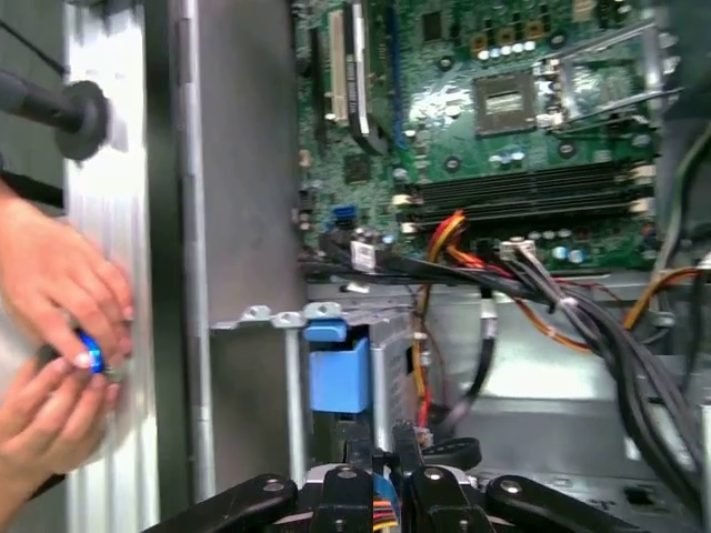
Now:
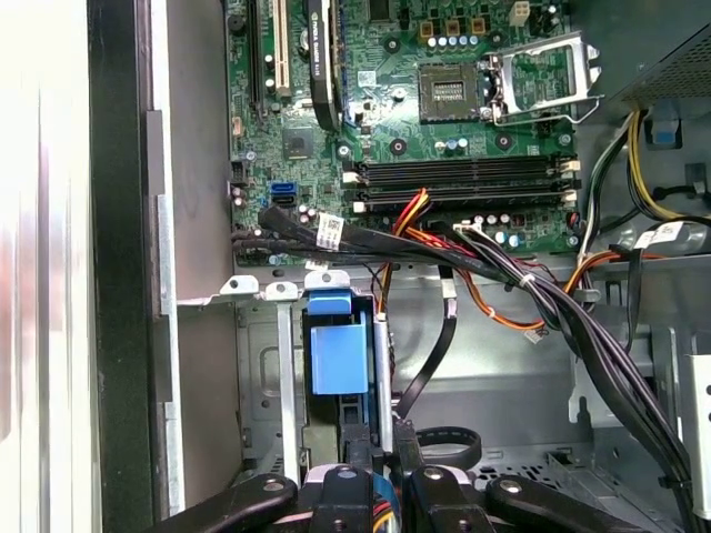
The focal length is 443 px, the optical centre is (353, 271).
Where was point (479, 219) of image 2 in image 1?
[535, 234]
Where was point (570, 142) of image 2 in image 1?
[649, 143]
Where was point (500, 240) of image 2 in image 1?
[560, 255]
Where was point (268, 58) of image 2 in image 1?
[328, 94]
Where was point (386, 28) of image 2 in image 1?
[438, 47]
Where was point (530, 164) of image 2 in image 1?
[596, 172]
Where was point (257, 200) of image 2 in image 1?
[323, 223]
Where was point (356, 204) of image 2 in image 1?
[404, 225]
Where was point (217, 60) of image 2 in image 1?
[285, 102]
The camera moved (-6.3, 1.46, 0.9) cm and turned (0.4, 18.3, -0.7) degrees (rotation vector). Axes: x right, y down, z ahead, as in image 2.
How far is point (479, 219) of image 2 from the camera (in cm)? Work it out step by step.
Same point in image 1: (535, 234)
Lens distortion: small
Corrected for the turn = (535, 234) rotated by (-0.4, -18.3, 0.7) degrees = (385, 241)
Shift in x = 385 - 479 = -94 px
Pixels from centre = 385 - 353 = 32 px
Depth = (focal length × move right - pixels from centre × move ahead) / shift = (443 × (-6.3) - 32 × 0.9) / (-94) = (-2790.9 - 28.8) / (-94) = -2819.7 / (-94) = 30.0 cm
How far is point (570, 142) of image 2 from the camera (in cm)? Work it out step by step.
Same point in image 1: (649, 143)
Lens distortion: small
Corrected for the turn = (649, 143) rotated by (-0.4, -18.3, 0.7) degrees = (476, 166)
Shift in x = 476 - 570 = -94 px
Pixels from centre = 476 - 353 = 123 px
Depth = (focal length × move right - pixels from centre × move ahead) / shift = (443 × (-6.3) - 123 × 0.9) / (-94) = (-2790.9 - 110.7) / (-94) = -2901.6 / (-94) = 30.9 cm
